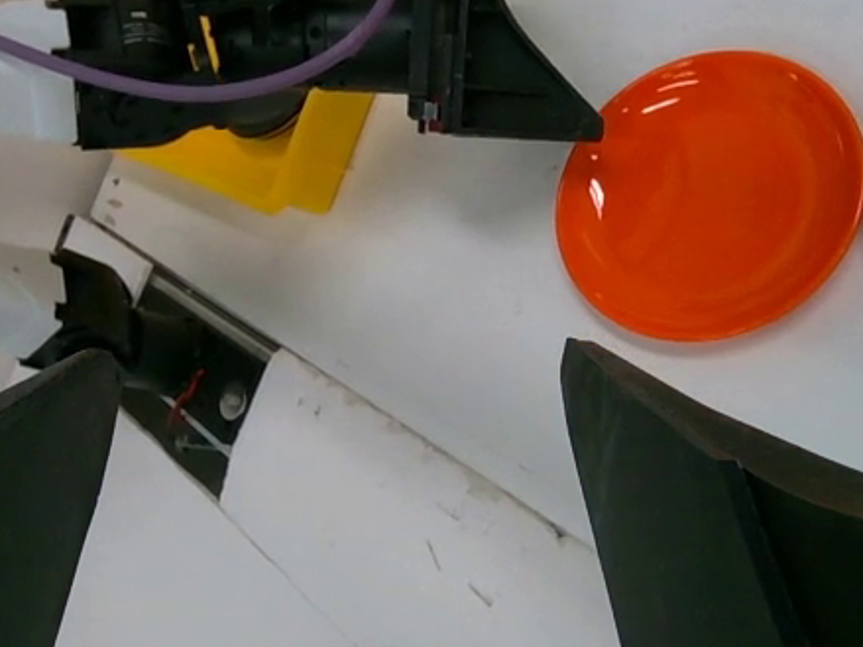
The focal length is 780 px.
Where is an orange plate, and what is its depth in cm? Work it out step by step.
Pixel: (712, 211)
Edges: (599, 310), (825, 83)
Span in pixels = sqrt((825 - 599)^2 + (310 - 83)^2) = 320 px
True span: about 14.9 cm
Distance from the camera = focal length * true span / span in pixels = 780 * 14.9 / 320 = 36.3 cm
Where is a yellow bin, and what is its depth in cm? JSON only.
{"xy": [289, 168], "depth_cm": 53.6}
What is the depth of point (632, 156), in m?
0.422
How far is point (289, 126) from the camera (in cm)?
61.4
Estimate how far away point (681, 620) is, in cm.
9.5
